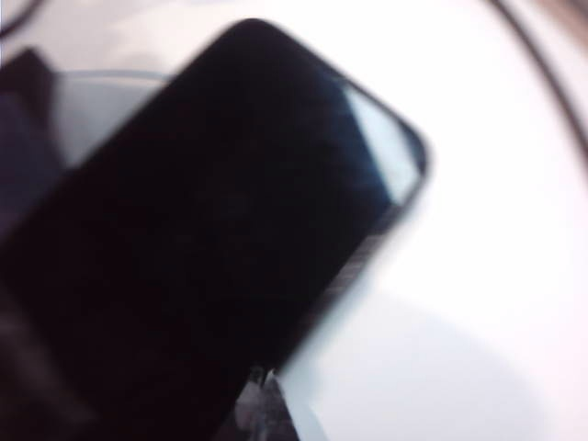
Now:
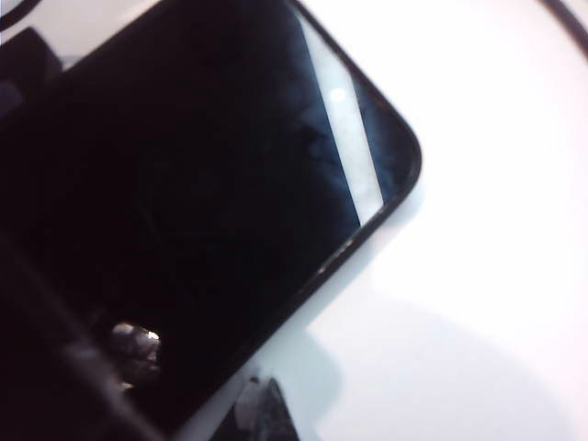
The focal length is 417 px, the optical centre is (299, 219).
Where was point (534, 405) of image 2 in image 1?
[460, 360]
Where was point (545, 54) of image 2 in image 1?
[478, 58]
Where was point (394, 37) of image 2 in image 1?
[346, 46]
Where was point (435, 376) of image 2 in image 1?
[376, 338]
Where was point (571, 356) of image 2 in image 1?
[493, 318]
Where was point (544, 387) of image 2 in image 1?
[469, 345]
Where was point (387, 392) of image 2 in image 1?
[335, 354]
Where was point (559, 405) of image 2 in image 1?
[481, 360]
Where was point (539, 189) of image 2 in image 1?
[469, 176]
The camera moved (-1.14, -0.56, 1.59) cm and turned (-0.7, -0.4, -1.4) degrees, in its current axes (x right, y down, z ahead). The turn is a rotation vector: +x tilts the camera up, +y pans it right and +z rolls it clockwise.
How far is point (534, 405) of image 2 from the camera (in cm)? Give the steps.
Match in image 1: (460, 360)
Lens distortion: small
With the camera's turn undone = (460, 360) rotated by (0.7, 0.4, 1.4) degrees = (459, 359)
Shift in x = 459 - 534 = -75 px
Pixels from centre = 459 - 299 = 160 px
Depth = (focal length × move right - pixels from centre × move ahead) / shift = (417 × (-1.14) - 160 × 1.59) / (-75) = (-475.38 - 254.4) / (-75) = -729.78 / (-75) = 9.7 cm
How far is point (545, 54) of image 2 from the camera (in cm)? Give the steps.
Match in image 1: (478, 58)
Lens distortion: small
With the camera's turn undone = (478, 58) rotated by (0.7, 0.4, 1.4) degrees = (486, 56)
Shift in x = 486 - 545 = -59 px
Pixels from centre = 486 - 299 = 187 px
Depth = (focal length × move right - pixels from centre × move ahead) / shift = (417 × (-1.14) - 187 × 1.59) / (-59) = (-475.38 - 297.33) / (-59) = -772.71 / (-59) = 13.1 cm
